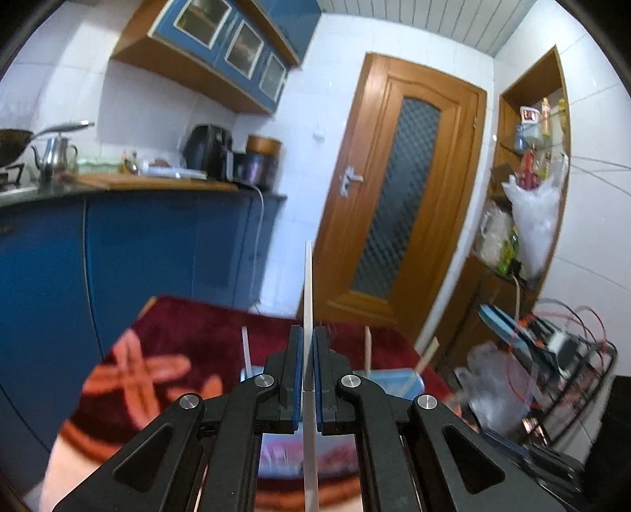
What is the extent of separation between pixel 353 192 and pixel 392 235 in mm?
338

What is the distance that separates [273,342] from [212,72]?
110.3 centimetres

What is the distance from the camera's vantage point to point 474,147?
111.1 centimetres

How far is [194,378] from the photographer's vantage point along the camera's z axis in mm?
273

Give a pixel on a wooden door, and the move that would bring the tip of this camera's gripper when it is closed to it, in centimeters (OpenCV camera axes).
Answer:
(398, 189), offset (51.0, -49.7, 115.9)

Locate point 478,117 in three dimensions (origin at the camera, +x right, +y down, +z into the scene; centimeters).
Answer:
(107.6, -97.2, 104.4)

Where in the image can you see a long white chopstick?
(308,284)

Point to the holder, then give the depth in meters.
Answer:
[394, 384], 0.243 meters

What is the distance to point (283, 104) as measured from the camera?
1349 mm

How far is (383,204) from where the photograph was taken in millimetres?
1327

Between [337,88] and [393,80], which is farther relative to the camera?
[337,88]

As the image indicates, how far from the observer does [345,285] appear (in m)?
1.487

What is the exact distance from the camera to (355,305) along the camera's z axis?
1510 mm

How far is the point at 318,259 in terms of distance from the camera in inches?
57.64

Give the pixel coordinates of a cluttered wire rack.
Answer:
[552, 355]

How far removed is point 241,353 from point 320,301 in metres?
1.201

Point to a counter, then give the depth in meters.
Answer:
(158,185), 0.528 meters

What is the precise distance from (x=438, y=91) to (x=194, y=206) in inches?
60.00

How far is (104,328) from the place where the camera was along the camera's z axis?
49.7 cm

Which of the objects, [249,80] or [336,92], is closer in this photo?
[249,80]

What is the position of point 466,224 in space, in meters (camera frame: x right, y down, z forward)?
(0.956, -0.278, 1.253)

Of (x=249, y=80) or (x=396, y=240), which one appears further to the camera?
(x=396, y=240)
